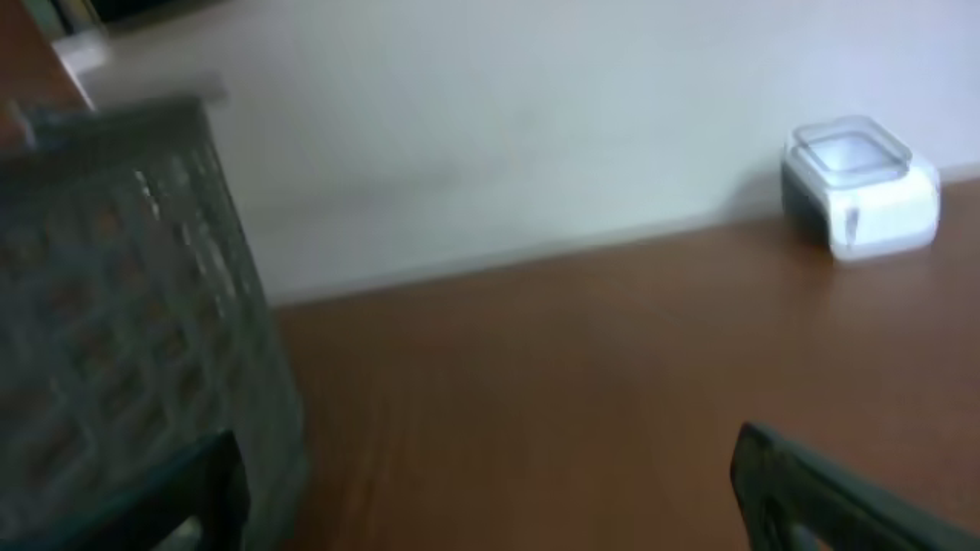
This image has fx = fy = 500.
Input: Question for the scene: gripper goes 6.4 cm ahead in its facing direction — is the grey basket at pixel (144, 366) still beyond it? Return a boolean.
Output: true
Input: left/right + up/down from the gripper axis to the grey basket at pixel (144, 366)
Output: 16.6 cm to the left, 7.0 cm down
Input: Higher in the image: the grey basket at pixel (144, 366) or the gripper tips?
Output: the grey basket at pixel (144, 366)
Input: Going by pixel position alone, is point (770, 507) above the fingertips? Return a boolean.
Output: false
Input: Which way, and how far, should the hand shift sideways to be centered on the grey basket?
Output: 16.6 cm to the left
